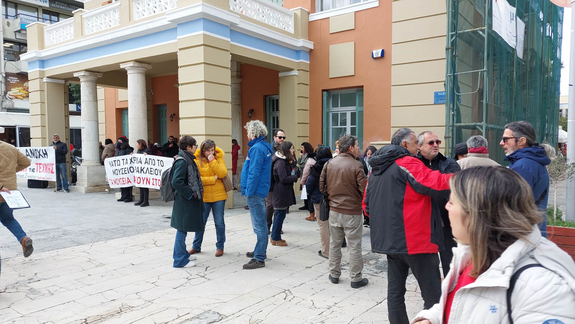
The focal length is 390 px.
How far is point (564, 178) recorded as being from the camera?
20.2 feet

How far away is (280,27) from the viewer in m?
11.8

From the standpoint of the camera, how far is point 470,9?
8969 millimetres

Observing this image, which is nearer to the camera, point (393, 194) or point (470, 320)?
point (470, 320)

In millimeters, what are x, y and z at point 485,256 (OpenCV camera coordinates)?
(688, 327, 1349)

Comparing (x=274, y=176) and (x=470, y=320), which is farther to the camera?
(x=274, y=176)

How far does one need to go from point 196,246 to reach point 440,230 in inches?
155

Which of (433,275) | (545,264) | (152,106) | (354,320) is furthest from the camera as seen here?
(152,106)

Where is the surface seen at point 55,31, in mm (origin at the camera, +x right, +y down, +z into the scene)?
(-8143, -4587, 13617)

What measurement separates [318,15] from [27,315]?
1108cm

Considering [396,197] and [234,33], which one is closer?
[396,197]

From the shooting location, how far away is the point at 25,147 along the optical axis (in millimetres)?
13648

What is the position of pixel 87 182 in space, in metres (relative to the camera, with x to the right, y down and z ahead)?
(-6.69, 0.68, 12.98)

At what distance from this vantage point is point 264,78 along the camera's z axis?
47.1 ft

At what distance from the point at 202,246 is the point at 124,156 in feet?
18.2

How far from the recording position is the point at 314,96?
1268 cm

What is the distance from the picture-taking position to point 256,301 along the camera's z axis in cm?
420

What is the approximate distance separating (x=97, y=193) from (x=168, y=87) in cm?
628

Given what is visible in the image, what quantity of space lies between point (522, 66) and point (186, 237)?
10992 mm

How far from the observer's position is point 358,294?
174 inches

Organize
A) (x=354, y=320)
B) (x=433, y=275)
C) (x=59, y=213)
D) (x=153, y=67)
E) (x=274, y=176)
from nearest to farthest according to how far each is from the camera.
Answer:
(x=433, y=275)
(x=354, y=320)
(x=274, y=176)
(x=59, y=213)
(x=153, y=67)

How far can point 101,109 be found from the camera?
63.3 ft

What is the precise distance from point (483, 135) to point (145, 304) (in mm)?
6125
